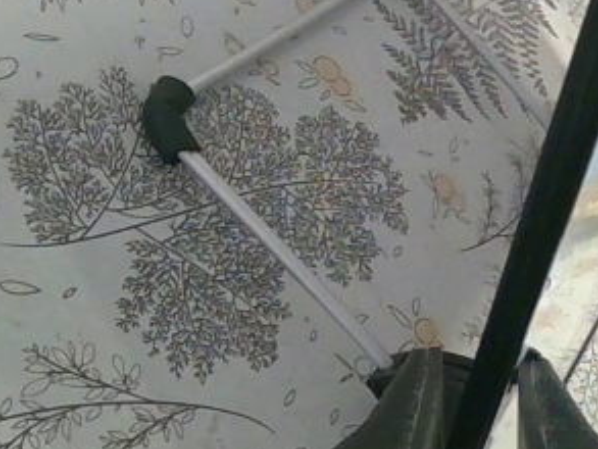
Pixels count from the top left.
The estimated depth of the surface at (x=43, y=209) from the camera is 230mm.
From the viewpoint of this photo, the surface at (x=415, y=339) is 285mm away.
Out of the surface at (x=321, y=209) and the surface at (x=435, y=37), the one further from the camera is the surface at (x=435, y=37).
